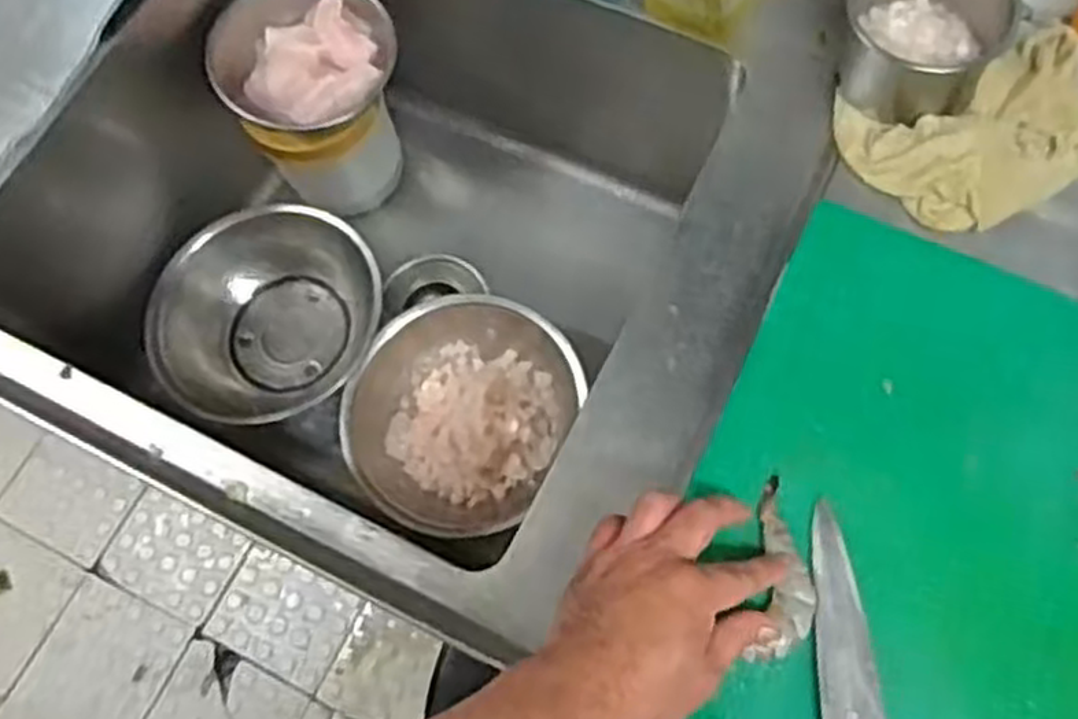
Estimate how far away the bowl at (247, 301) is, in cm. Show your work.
Opposite edges: (145, 310), (382, 310)
True span: about 25.7 cm
Span in the image = 382 - 145 = 237 px
Focal length: about 960 px
Depth = focal length * true span / span in the image = 960 * 25.7 / 237 = 104.1 cm
